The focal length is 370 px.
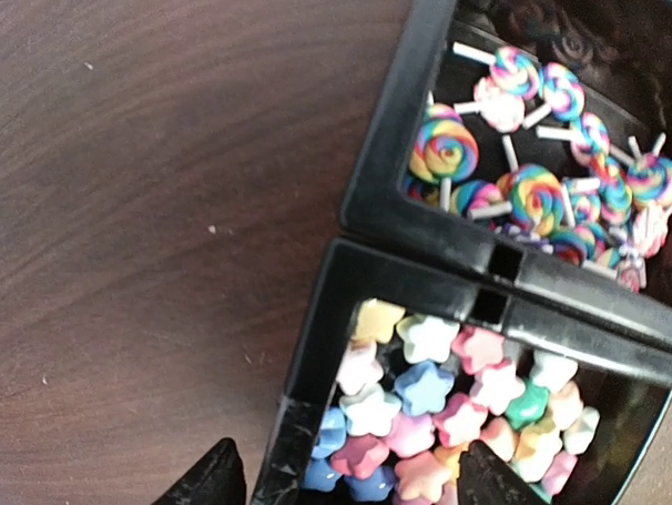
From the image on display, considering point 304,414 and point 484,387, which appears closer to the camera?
point 304,414

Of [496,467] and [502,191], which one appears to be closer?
[496,467]

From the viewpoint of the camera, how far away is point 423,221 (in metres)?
0.076

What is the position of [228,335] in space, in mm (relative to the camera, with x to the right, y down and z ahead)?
(-45, 35, 150)

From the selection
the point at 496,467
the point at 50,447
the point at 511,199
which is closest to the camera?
the point at 496,467

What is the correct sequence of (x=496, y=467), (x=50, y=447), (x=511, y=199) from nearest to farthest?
1. (x=496, y=467)
2. (x=511, y=199)
3. (x=50, y=447)

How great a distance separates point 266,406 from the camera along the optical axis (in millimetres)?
152

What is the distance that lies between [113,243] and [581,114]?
221mm

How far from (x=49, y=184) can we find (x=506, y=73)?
21.7cm

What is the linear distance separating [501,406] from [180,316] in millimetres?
144

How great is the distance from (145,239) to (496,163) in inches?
5.99

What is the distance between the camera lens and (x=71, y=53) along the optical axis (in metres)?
0.143

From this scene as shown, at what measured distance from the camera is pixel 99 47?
143mm

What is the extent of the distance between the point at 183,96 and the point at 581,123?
0.178 meters

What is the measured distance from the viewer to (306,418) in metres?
0.083

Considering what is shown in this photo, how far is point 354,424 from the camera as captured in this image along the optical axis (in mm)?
137

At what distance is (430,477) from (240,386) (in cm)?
9.0

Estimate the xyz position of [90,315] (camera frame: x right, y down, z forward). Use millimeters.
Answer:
(-117, 29, 149)

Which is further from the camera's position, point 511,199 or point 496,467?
point 511,199

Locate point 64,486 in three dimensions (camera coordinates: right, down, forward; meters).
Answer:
(-0.166, 0.138, 0.153)

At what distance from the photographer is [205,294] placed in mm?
149

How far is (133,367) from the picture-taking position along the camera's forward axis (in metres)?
0.150

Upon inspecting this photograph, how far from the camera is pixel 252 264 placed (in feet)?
0.490
